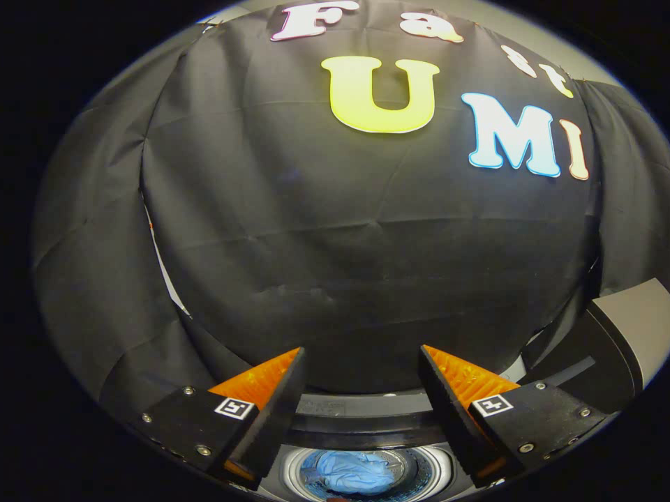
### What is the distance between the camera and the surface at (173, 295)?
Approximately 0.498 m.

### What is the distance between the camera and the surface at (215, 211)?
Approximately 0.491 m.

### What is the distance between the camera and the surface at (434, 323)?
Approximately 0.708 m.

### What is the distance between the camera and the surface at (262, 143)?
Approximately 0.468 m.

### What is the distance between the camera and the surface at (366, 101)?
Approximately 0.453 m.

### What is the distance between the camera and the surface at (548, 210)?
Approximately 0.514 m.

